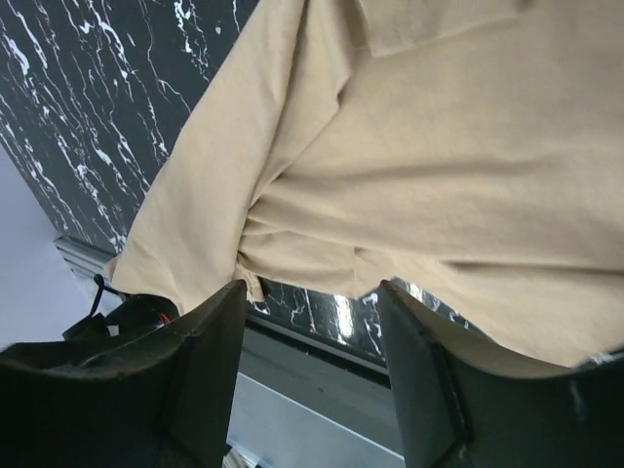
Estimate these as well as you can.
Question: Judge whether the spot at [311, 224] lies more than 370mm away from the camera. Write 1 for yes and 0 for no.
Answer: 0

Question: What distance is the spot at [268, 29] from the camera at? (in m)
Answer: 0.219m

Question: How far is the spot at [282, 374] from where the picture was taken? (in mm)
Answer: 501mm

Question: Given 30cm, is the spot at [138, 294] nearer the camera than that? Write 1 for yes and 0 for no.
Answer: 0

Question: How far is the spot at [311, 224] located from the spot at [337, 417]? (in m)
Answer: 0.307m

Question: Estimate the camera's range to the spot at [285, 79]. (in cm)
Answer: 23.0cm

